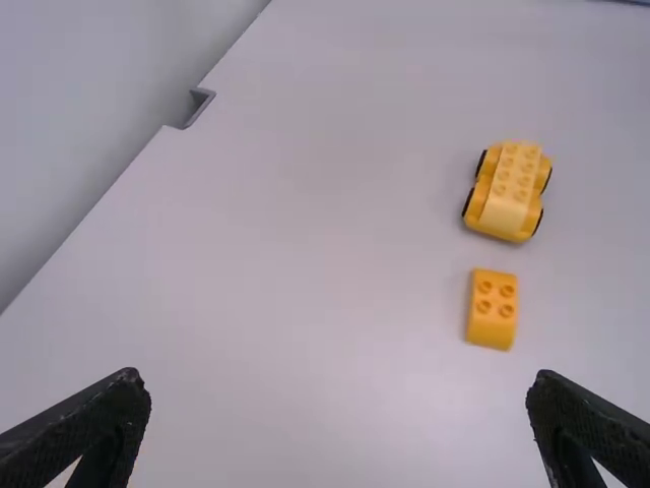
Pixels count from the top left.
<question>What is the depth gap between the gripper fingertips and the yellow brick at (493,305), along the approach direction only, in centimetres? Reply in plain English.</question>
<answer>Along where the gripper points, the separation between its tips and the yellow brick at (493,305) is 17.4 centimeters.</answer>
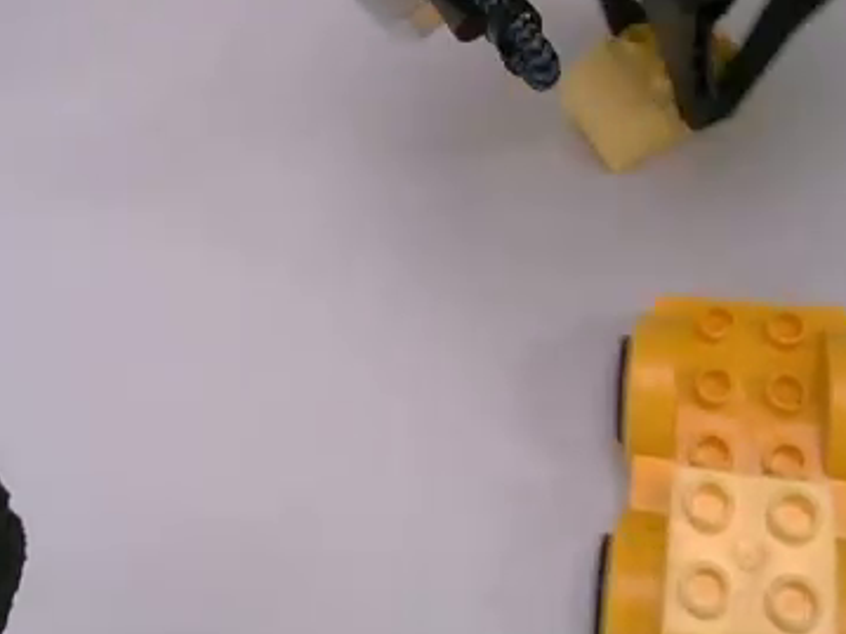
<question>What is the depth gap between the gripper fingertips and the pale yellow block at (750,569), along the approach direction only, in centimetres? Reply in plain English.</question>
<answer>Along where the gripper points, the separation between its tips and the pale yellow block at (750,569) is 5.4 centimeters.</answer>
